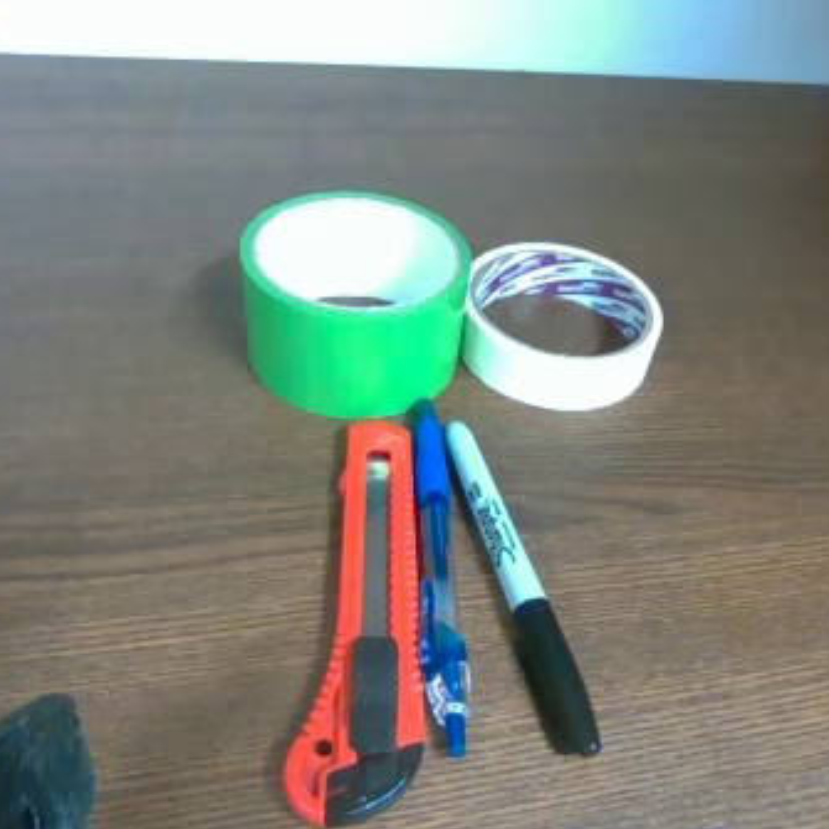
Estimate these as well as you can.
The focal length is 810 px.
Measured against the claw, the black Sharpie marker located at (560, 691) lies right.
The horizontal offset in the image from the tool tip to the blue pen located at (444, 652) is one centimetre left.
